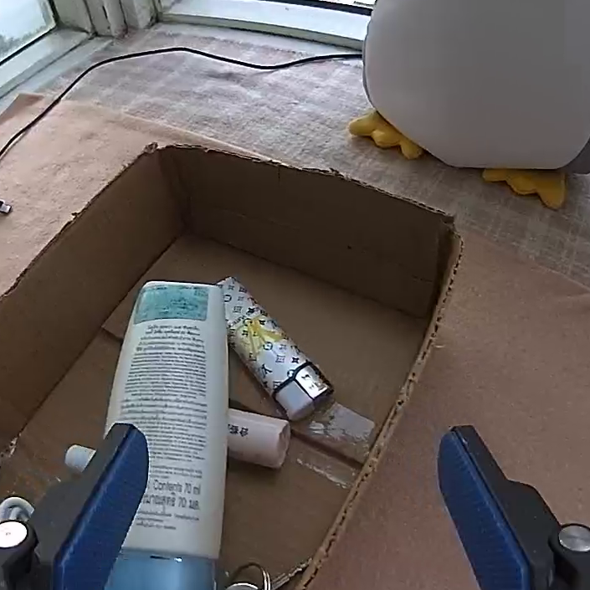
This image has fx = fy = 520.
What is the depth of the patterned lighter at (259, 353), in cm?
23.5
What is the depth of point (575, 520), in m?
0.183
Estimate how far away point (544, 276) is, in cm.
26.0
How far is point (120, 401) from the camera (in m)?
0.187
